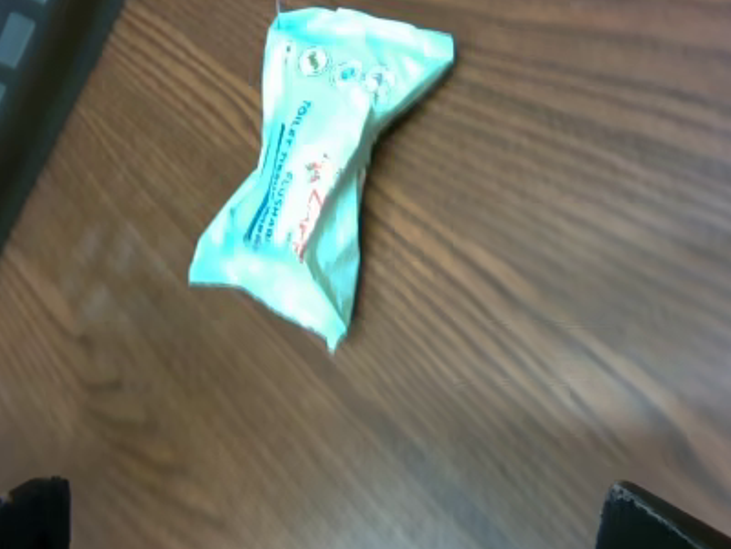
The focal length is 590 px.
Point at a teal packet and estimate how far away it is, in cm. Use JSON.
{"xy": [355, 63], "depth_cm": 22.4}
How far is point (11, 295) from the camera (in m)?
0.371
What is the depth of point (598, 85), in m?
0.204
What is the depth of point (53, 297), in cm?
34.9
